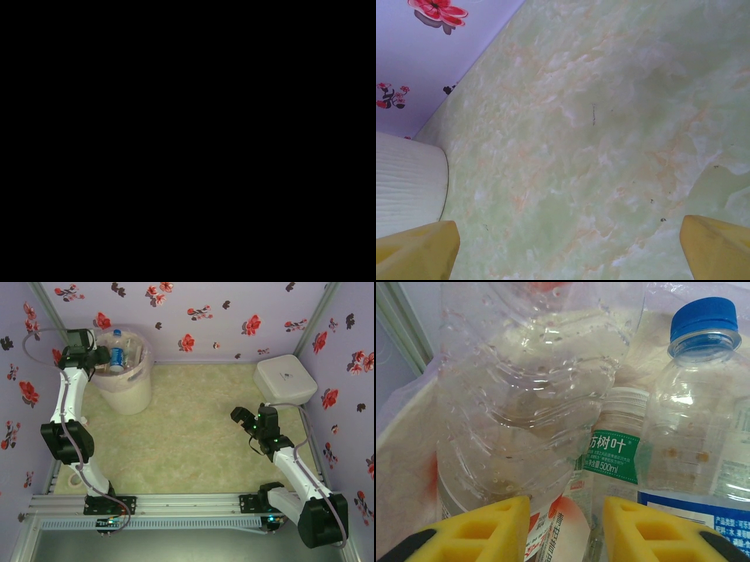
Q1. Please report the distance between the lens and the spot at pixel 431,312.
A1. 33.4 cm

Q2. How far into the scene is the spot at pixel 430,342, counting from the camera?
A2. 38.4 cm

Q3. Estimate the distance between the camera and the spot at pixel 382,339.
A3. 33.3 cm

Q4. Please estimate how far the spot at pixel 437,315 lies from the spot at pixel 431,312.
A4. 0.8 cm

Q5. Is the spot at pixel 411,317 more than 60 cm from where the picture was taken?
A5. no

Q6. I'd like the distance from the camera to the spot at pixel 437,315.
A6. 33.7 cm

